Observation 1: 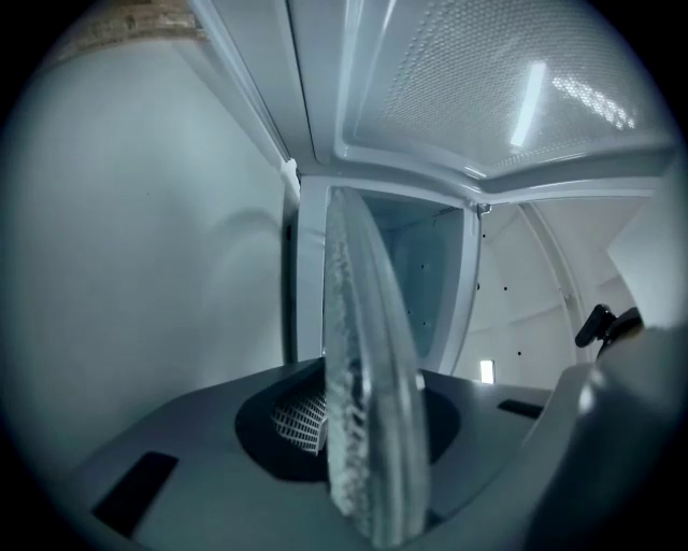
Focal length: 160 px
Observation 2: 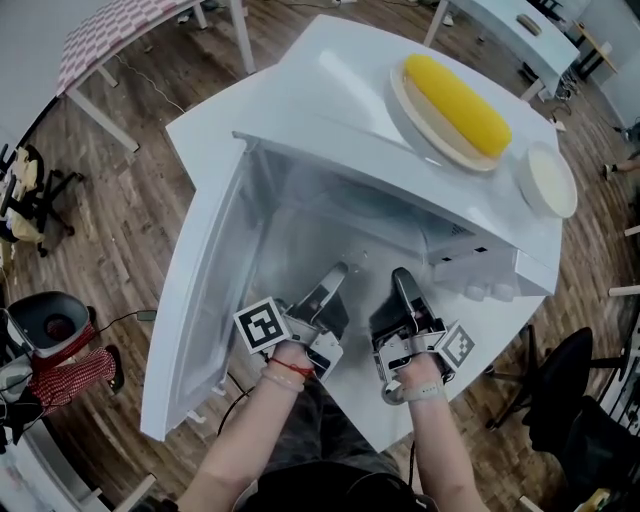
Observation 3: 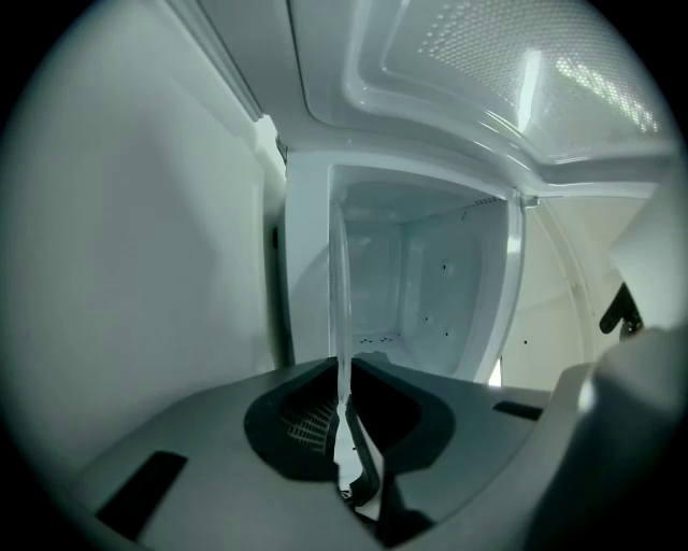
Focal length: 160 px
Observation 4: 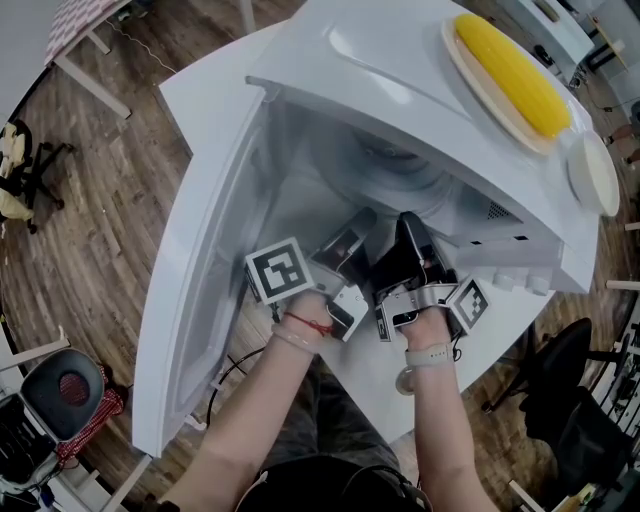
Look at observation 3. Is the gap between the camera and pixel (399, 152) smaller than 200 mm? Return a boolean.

true

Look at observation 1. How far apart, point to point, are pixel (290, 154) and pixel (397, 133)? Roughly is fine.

approximately 80 mm

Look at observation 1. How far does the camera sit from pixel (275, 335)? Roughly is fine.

approximately 154 mm

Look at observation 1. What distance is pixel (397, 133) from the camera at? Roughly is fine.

approximately 87 mm

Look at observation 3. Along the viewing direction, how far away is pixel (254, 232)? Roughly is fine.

approximately 94 mm

